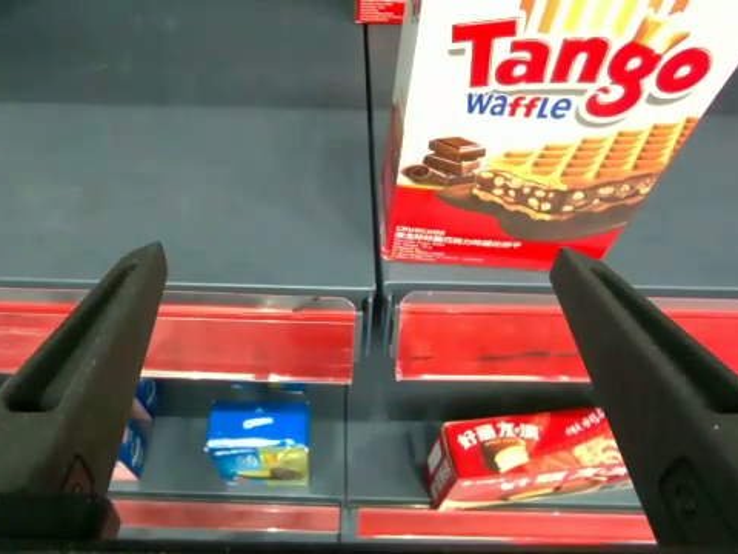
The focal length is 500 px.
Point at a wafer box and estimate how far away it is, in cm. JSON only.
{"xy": [555, 91], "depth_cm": 15.8}
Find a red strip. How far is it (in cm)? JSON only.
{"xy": [541, 528], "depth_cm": 55.0}
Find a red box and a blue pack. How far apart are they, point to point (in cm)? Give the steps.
Red box: at (511, 459), depth ≈ 47.4 cm
Blue pack: at (259, 430), depth ≈ 47.5 cm
Difference in the image plane ≈ 24.1 cm
Depth difference = 47.5 - 47.4 = 0.1 cm
Straight-line distance = √(difference in the image plane² + depth difference²) = √(24.1² + 0.1²) = 24.1 cm
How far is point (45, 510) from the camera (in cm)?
6.2
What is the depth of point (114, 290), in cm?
10.2
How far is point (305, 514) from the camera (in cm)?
56.1
